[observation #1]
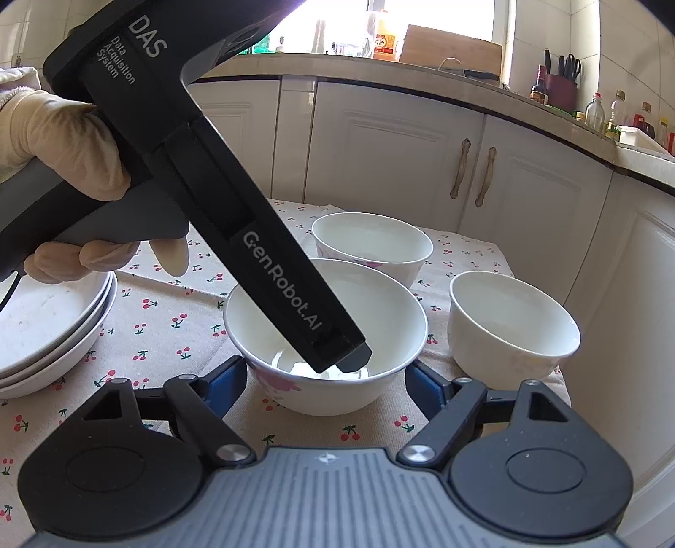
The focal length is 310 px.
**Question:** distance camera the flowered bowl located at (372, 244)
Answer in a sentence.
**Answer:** From the look of it, the flowered bowl located at (372, 244) is 31.9 centimeters from the camera.

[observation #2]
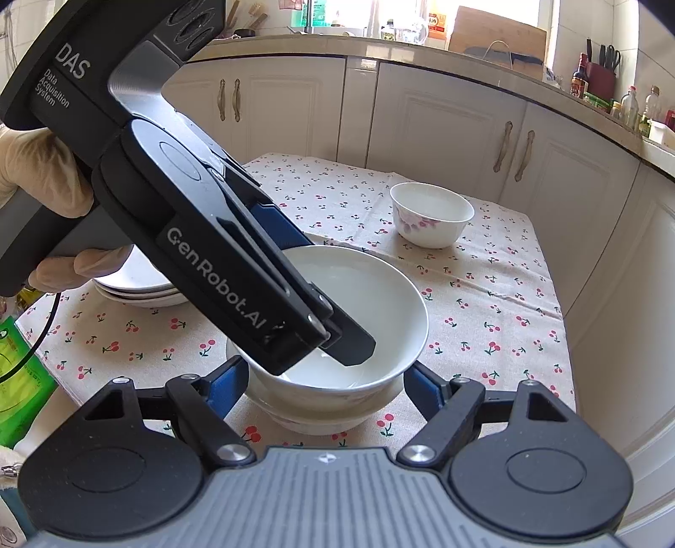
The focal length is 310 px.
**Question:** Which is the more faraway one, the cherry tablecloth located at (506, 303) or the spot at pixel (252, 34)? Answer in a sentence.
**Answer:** Of the cherry tablecloth located at (506, 303) and the spot at pixel (252, 34), the one sitting further away is the spot at pixel (252, 34).

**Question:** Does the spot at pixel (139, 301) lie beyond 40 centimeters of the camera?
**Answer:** no

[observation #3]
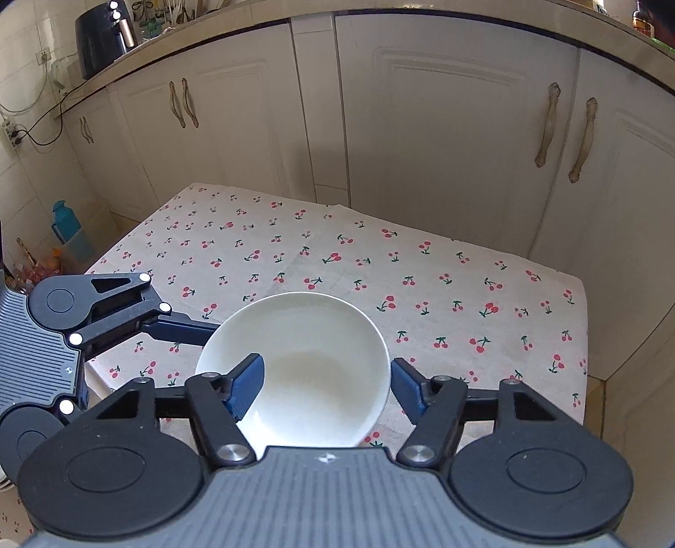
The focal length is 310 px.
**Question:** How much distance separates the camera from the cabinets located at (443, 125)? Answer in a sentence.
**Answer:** The cabinets located at (443, 125) appear at a camera distance of 42.8 centimeters.

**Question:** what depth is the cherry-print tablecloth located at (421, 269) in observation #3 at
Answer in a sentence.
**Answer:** The distance from the camera to the cherry-print tablecloth located at (421, 269) in observation #3 is 27.3 centimeters.

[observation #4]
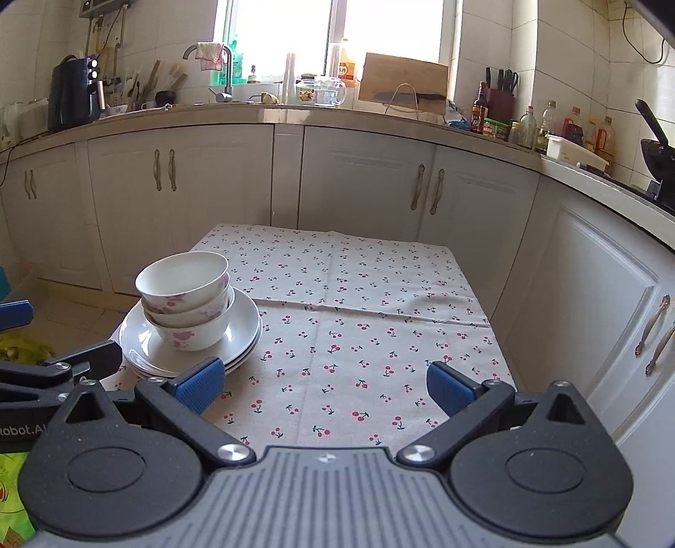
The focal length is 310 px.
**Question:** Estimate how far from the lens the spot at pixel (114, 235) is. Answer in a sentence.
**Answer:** From the viewpoint of this photo, the spot at pixel (114, 235) is 102.1 centimeters away.

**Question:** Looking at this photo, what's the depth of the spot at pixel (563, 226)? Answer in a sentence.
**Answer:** From the lens, the spot at pixel (563, 226) is about 68.9 centimeters away.

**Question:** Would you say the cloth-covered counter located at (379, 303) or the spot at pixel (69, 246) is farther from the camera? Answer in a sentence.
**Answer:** Between the cloth-covered counter located at (379, 303) and the spot at pixel (69, 246), the greater distance from the camera belongs to the spot at pixel (69, 246).

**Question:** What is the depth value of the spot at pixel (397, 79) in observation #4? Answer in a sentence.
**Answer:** The spot at pixel (397, 79) in observation #4 sits 103.5 centimeters from the camera.

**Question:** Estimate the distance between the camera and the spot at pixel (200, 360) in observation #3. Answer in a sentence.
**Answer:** The camera's distance to the spot at pixel (200, 360) in observation #3 comes out to 16.6 centimeters.

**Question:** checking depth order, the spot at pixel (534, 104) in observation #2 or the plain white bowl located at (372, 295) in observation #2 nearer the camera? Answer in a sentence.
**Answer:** Depth-wise, of the spot at pixel (534, 104) in observation #2 and the plain white bowl located at (372, 295) in observation #2, the nearer is the plain white bowl located at (372, 295) in observation #2.

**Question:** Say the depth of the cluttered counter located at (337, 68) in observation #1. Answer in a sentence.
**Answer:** Measured from the camera, the cluttered counter located at (337, 68) in observation #1 is 53.0 centimeters away.

